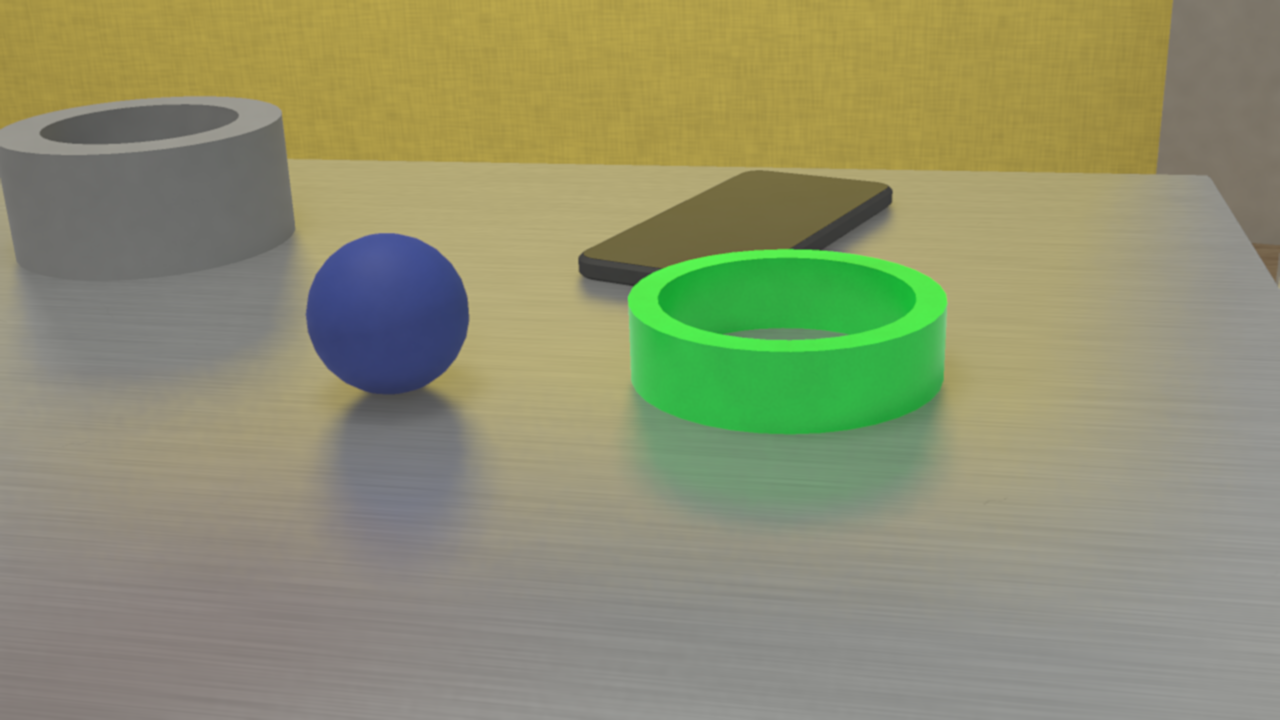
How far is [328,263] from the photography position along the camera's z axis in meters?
0.417

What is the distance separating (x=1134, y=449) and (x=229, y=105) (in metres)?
0.399

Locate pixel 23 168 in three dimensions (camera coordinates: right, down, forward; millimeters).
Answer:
(-228, -71, 541)

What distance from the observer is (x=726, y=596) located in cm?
31.8

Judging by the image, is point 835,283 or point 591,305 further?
point 591,305

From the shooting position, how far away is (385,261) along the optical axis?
0.409 m

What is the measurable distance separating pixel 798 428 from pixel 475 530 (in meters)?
0.097

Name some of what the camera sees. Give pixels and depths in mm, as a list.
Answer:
- ball (387, 313): 405 mm
- phone (739, 223): 563 mm

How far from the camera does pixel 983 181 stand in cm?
64.3

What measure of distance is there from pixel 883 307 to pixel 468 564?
0.581 ft

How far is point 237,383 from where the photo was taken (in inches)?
17.52

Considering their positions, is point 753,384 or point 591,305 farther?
point 591,305

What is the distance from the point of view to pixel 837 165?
925 mm

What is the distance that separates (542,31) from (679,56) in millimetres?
90

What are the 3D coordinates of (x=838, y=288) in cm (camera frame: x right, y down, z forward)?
(6.3, -2.3, 46.5)

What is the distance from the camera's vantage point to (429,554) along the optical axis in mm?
340

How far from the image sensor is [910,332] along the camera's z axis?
1.308 ft

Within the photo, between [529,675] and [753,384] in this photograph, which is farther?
[753,384]
